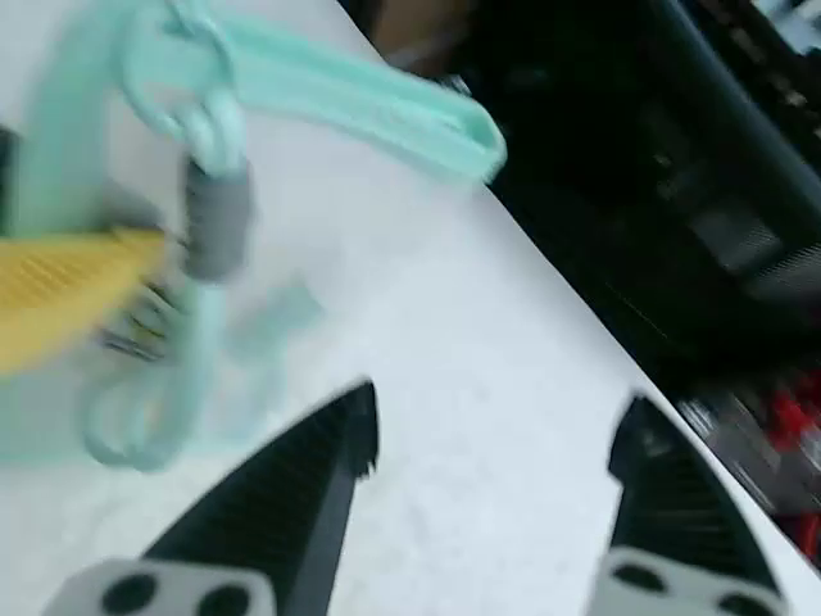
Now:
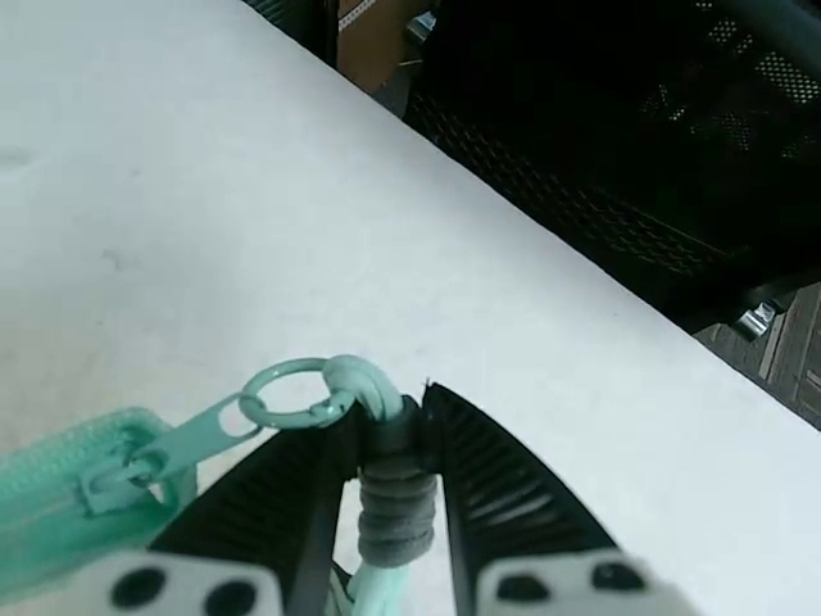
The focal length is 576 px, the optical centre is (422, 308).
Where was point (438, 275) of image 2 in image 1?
[503, 329]
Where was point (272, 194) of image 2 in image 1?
[399, 221]
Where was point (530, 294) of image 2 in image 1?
[567, 373]
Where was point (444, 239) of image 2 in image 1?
[513, 306]
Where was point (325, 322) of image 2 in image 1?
[414, 328]
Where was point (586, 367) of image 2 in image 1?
[598, 447]
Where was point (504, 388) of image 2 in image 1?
[534, 435]
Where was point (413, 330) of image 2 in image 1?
[476, 362]
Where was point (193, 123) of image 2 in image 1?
[358, 150]
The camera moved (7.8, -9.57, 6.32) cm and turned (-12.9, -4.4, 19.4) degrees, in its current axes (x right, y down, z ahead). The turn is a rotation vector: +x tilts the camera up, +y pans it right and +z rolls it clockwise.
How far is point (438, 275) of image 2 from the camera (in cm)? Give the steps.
Same point in image 1: (503, 329)
Lens distortion: small
Corrected for the turn = (503, 329) rotated by (12.9, 4.4, -19.4) degrees = (531, 163)
Parallax in y = 163 − 275 = -112 px
Pixels from centre = 163 − 308 = -145 px
Depth = (focal length × move down − pixels from centre × move ahead) / parallax = (576 × (-9.57) − (-145) × 6.32) / (-112) = (-5512.32 − (-916.4)) / (-112) = -4595.92 / (-112) = 41.0 cm
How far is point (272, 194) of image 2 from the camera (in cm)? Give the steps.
Same point in image 1: (399, 221)
Lens distortion: small
Corrected for the turn = (399, 221) rotated by (12.9, 4.4, -19.4) degrees = (391, 90)
Parallax in x = 391 − 272 = 119 px
Pixels from centre = 391 − 422 = -31 px
Depth = (focal length × move right − pixels from centre × move ahead) / parallax = (576 × 7.8 − (-31) × 6.32) / 119 = (4492.8 − (-195.92)) / 119 = 4688.72 / 119 = 39.4 cm
